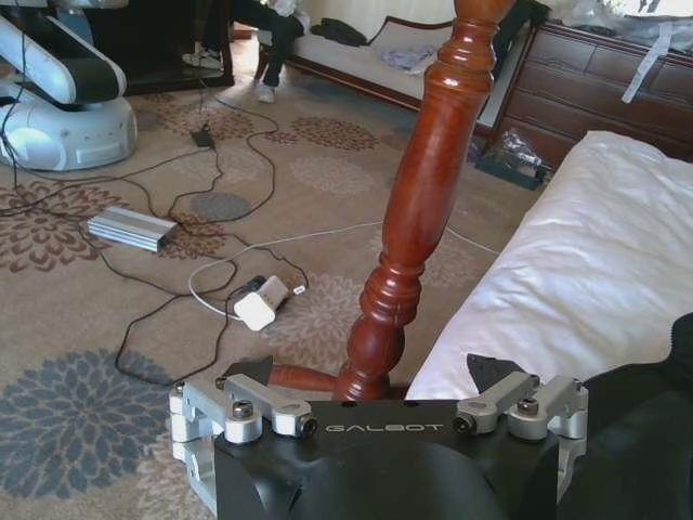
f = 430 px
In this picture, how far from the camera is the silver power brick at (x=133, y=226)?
Around 145.8 cm.
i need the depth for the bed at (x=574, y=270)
I'd estimate 61.2 cm.
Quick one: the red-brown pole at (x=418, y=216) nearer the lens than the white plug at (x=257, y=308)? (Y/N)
Y.
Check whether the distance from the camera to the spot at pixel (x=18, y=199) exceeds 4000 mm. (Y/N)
N.
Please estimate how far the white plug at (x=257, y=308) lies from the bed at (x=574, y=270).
Straight line: 85.0 cm.
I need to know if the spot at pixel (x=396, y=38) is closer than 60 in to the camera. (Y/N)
N.
